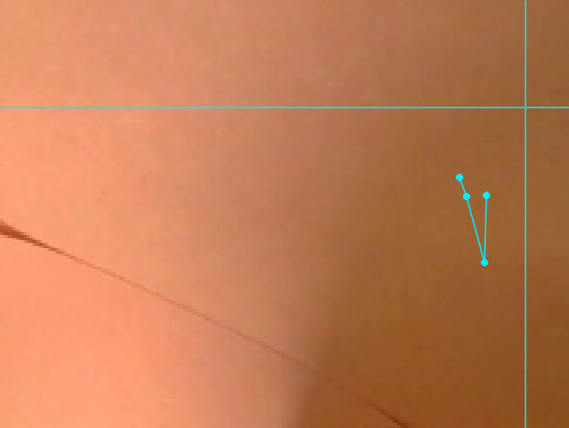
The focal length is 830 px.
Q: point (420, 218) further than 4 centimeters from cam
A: yes
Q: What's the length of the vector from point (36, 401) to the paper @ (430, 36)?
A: approximately 8.1 centimeters
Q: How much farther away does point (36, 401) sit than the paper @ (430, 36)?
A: approximately 5.5 centimeters
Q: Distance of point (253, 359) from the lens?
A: approximately 8.7 centimeters
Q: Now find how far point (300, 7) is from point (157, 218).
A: approximately 3.0 centimeters
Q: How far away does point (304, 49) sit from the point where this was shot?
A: approximately 6.8 centimeters
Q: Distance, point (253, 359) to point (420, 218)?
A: approximately 2.7 centimeters
